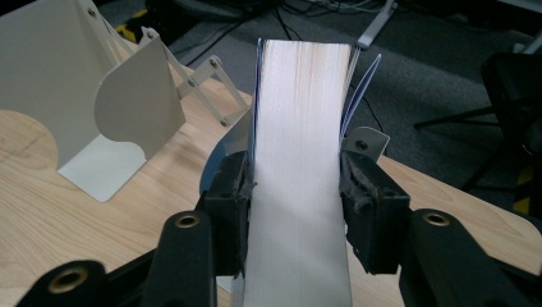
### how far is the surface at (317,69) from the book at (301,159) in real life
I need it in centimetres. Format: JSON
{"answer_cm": 3}

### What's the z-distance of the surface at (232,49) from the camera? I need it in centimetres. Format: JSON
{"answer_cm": 155}

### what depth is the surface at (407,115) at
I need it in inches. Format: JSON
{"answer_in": 51}

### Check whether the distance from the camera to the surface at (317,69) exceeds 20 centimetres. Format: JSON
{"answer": false}

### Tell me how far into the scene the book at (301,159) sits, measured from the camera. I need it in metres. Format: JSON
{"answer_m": 0.09}

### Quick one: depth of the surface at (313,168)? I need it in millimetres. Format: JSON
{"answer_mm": 91}

